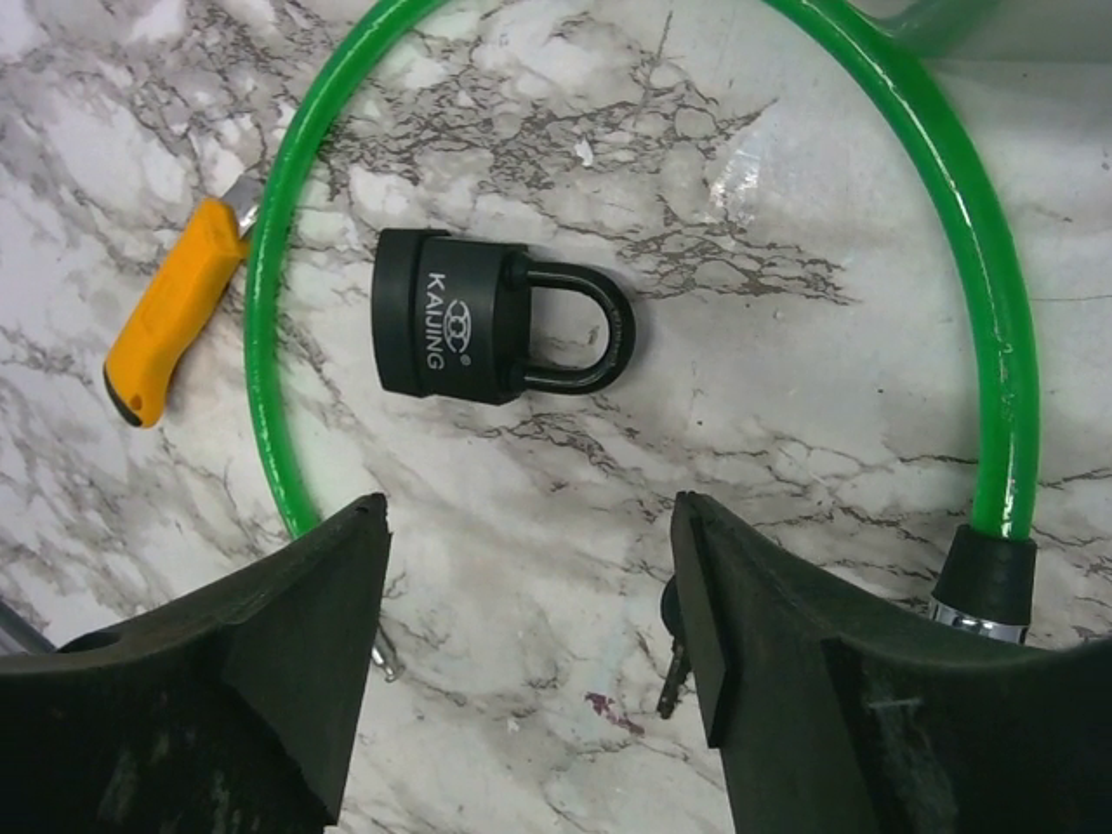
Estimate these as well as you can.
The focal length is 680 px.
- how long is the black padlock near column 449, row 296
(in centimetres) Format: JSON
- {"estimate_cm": 8.8}
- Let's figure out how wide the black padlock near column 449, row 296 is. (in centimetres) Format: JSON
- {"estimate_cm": 5.1}
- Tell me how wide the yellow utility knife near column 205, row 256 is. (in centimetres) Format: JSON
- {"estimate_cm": 2.8}
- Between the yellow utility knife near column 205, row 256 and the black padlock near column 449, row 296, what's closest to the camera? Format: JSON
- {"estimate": "black padlock"}
